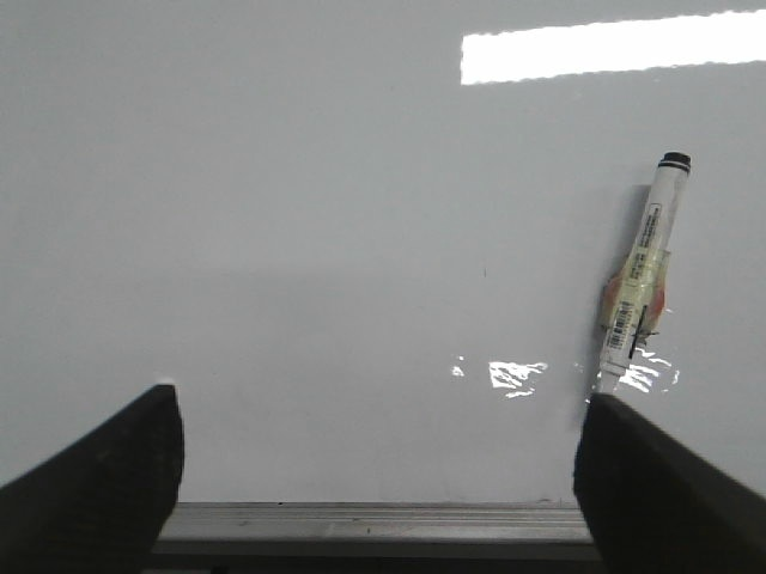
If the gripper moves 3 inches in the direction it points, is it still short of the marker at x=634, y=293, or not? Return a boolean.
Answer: true
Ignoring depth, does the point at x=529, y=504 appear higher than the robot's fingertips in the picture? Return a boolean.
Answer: false
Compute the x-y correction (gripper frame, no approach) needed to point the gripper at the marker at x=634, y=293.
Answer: right by 12.8 centimetres; down by 4.6 centimetres
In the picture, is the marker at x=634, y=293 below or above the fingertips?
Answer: above
